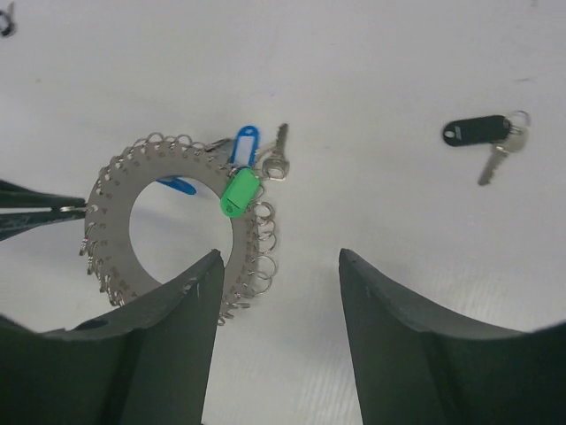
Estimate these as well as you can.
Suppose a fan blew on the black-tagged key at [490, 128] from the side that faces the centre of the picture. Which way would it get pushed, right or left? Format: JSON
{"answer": "right"}
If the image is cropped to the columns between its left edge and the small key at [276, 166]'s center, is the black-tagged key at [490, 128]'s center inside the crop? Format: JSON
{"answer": "no"}
